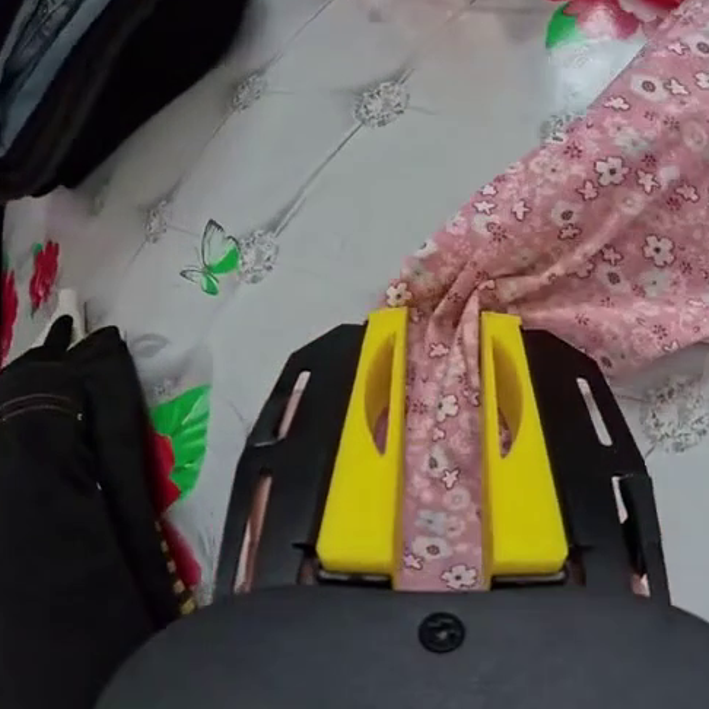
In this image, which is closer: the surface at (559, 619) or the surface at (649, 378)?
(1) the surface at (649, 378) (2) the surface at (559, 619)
(2)
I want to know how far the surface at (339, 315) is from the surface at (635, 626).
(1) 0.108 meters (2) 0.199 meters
(2)
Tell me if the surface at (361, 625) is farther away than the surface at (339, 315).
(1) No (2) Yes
(1)
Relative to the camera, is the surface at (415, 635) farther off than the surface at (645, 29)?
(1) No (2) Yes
(1)
